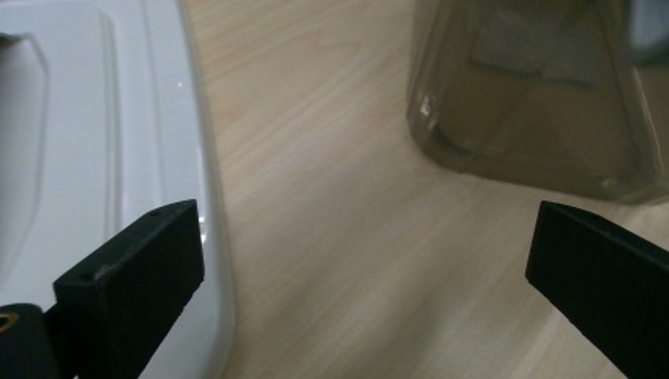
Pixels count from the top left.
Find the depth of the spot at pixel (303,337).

12.8 centimeters

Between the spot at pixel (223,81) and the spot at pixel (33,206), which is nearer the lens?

the spot at pixel (33,206)

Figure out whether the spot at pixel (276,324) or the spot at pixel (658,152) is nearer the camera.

the spot at pixel (276,324)

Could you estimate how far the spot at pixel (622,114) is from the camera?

18.6 centimeters

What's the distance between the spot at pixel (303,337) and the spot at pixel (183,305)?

6.0 centimeters

